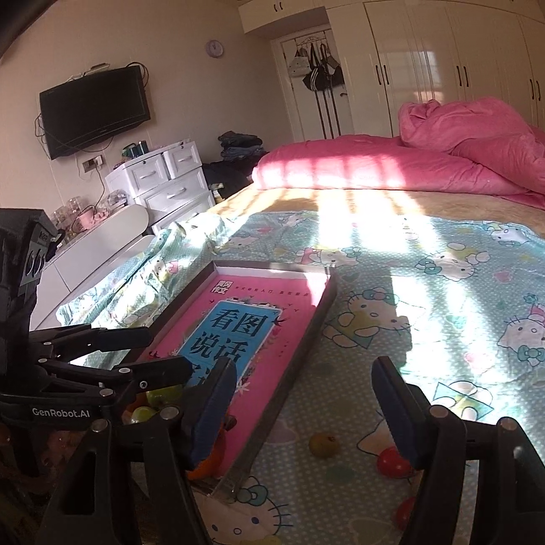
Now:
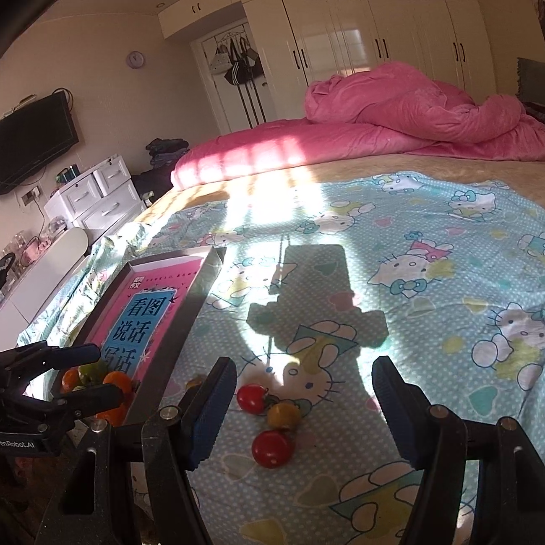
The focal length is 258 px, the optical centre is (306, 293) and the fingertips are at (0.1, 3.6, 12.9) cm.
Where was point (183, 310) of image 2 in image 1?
[302, 342]
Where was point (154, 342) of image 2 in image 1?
[256, 372]
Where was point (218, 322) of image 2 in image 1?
[344, 363]
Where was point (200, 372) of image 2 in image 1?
[322, 422]
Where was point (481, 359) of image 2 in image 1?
out of view
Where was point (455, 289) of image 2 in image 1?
out of view
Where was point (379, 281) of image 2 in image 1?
[508, 344]
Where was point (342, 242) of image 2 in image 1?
[467, 292]
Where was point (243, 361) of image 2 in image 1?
[378, 416]
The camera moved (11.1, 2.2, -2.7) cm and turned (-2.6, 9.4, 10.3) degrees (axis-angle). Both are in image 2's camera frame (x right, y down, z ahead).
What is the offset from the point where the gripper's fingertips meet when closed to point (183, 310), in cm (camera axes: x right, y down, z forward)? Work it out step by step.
Match in image 1: (302, 342)
Lens distortion: too large to triangulate
Depth by eye ≈ 28.6 cm
Right of the camera ≈ -14.8 cm
Down from the camera ≈ 2.1 cm
From the fingertips = (right, down, depth) - fingertips = (-14.8, 2.1, 28.6) - (0.1, 3.6, 12.9) = (-14.9, -1.5, 15.7) cm
Between the fingers? no
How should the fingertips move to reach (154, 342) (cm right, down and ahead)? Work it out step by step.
Match in image 1: (256, 372)
Lens distortion: too large to triangulate
Depth by eye ≈ 28.2 cm
Right of the camera ≈ -19.2 cm
Down from the camera ≈ 6.2 cm
From the fingertips = (right, down, depth) - fingertips = (-19.2, 6.2, 28.2) - (0.1, 3.6, 12.9) = (-19.3, 2.6, 15.3) cm
Between the fingers? no
